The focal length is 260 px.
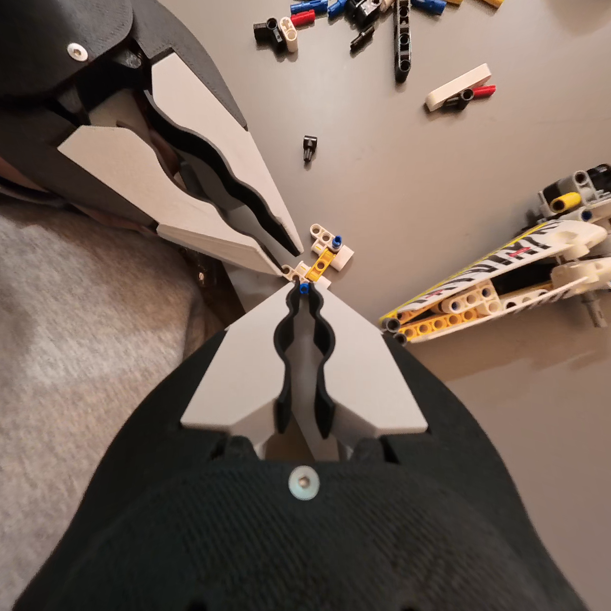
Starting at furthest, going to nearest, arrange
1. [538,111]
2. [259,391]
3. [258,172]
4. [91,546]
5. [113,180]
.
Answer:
1. [538,111]
2. [258,172]
3. [113,180]
4. [259,391]
5. [91,546]

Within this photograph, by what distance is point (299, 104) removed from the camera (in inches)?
6.64

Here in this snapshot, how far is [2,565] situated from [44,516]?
0.015 meters

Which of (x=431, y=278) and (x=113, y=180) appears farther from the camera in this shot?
(x=431, y=278)

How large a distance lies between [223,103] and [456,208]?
14.6 centimetres

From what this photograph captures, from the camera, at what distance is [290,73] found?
0.168 metres

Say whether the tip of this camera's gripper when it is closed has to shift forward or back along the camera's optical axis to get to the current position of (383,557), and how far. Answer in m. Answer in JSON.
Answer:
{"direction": "back", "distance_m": 0.112}

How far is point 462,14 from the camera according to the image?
0.161 m

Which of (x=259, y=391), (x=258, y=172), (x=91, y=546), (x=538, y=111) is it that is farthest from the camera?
(x=538, y=111)

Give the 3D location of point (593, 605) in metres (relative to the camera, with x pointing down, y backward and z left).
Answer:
(0.193, -0.165, -0.185)

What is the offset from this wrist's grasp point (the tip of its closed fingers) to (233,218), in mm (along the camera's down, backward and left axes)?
(-44, -21, 49)

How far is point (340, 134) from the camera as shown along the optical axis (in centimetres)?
16.8

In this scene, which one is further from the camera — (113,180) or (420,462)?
(113,180)

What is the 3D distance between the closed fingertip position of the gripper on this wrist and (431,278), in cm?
8.3

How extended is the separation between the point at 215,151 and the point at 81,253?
4.06 inches

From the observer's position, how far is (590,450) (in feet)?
0.534

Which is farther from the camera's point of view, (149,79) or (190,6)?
(190,6)

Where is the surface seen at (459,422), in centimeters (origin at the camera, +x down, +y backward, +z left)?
(3.0, -6.5, -3.9)

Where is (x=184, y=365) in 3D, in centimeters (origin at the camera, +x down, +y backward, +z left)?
(1.9, -8.0, 3.8)

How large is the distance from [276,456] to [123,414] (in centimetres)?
10.2

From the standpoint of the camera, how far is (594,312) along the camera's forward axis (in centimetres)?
15.0

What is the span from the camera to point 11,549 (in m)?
0.095

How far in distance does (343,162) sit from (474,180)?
0.084 meters

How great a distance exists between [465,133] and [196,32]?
18.9 cm

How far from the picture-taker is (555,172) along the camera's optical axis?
160 mm

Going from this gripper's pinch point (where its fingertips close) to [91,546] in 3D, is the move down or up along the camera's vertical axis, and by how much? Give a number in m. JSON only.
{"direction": "down", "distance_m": 0.057}

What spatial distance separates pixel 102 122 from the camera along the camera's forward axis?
4.42 inches
